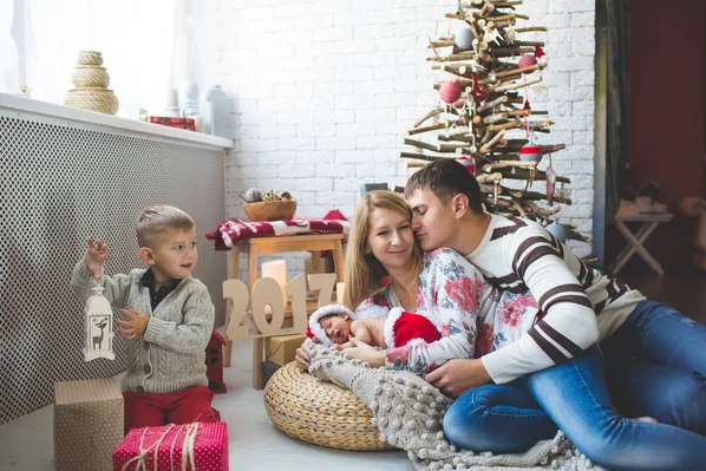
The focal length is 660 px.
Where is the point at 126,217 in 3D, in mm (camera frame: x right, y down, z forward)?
(-972, -76, 2844)

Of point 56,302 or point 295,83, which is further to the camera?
point 295,83

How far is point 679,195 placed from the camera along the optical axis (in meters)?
6.28

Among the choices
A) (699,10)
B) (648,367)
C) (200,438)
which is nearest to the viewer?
(200,438)

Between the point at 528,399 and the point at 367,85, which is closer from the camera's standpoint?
the point at 528,399

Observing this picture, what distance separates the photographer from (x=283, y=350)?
8.34 feet

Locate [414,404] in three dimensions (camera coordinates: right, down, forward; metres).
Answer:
(0.17, 0.47, 1.82)

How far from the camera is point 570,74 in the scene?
11.9 feet

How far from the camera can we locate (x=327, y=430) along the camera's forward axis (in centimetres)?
194

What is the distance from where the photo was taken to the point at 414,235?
2.10m

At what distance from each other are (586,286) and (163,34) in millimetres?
2759

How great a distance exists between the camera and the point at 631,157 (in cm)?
631

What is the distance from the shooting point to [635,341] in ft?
6.59

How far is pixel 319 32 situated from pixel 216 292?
1648 mm

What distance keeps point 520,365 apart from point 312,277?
1091 mm

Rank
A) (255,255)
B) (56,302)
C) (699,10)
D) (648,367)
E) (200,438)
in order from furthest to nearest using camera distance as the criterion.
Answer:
(699,10) > (255,255) > (56,302) > (648,367) > (200,438)

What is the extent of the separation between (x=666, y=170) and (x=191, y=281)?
5.40 meters

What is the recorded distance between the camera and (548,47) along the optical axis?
3630mm

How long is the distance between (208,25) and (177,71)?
1.24ft

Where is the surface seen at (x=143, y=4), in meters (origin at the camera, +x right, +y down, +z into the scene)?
(-1.10, -1.22, 3.49)

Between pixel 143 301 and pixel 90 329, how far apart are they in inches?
10.5

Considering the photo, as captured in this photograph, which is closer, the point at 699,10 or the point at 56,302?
the point at 56,302

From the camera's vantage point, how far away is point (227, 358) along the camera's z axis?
2.96 m
